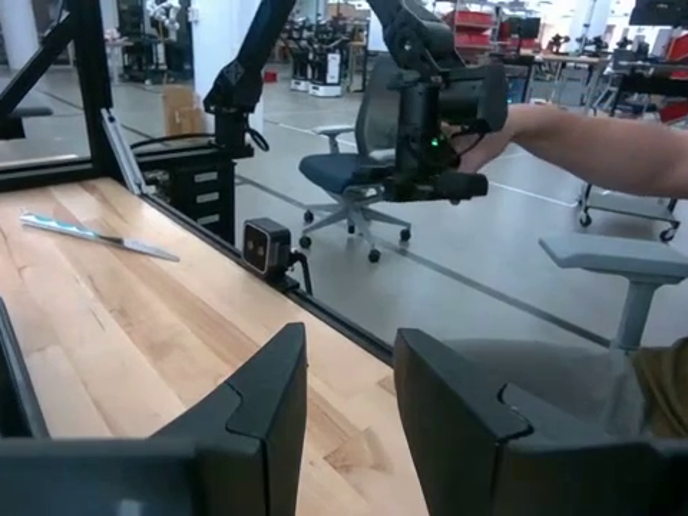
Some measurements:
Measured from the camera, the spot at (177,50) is 378.3 centimeters away.
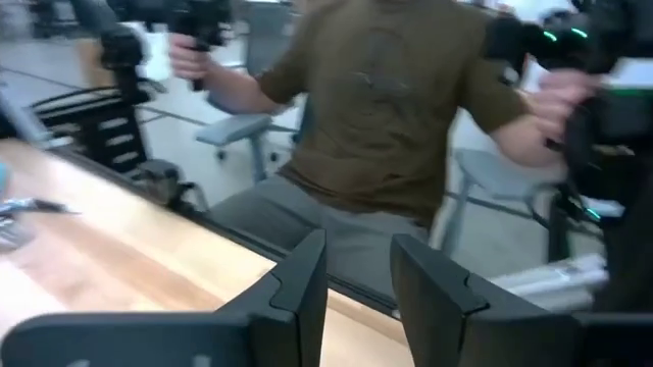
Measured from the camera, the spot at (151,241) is 42.4 centimeters away.
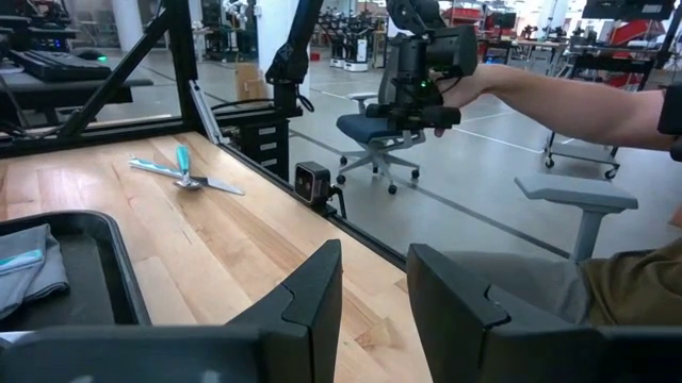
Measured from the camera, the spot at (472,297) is 6.8 centimeters away.
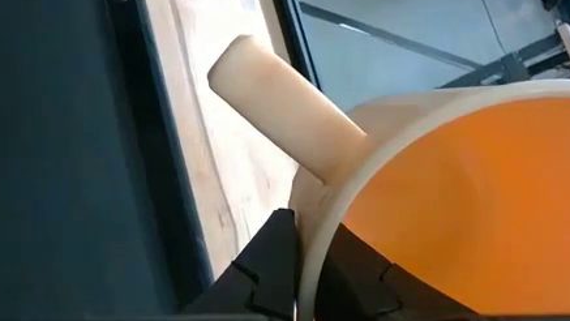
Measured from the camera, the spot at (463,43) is 376.9 centimeters away.
